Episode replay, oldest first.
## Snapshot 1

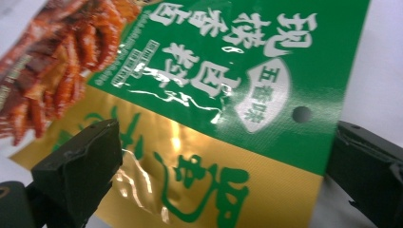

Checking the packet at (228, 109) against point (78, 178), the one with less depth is point (78, 178).
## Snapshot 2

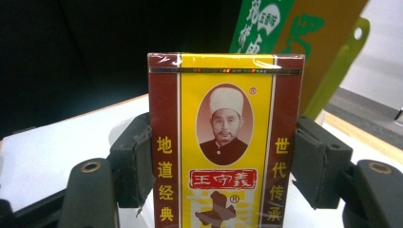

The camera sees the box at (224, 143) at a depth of 8.4 centimetres.
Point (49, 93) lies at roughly 103.6 centimetres from the camera.
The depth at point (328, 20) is 12.4 centimetres.
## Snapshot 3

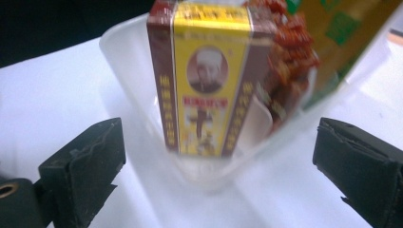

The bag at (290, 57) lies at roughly 13.5 centimetres from the camera.
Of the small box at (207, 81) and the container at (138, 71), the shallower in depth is the small box.
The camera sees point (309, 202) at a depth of 15.9 centimetres.
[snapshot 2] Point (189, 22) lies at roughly 125.6 centimetres from the camera.
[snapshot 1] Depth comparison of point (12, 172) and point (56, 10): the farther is point (56, 10).
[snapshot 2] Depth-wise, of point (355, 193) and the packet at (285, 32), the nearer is point (355, 193).
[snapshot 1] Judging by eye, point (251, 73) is 10.9 centimetres from the camera.
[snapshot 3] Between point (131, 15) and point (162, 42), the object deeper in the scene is point (131, 15).
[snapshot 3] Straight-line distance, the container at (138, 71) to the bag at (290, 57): 14.0 centimetres.
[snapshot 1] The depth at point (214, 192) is 9.3 centimetres.
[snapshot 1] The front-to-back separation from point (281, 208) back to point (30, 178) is 3.9 centimetres.
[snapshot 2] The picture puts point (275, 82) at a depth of 7.8 centimetres.
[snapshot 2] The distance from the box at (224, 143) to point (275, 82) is 3.1 centimetres.
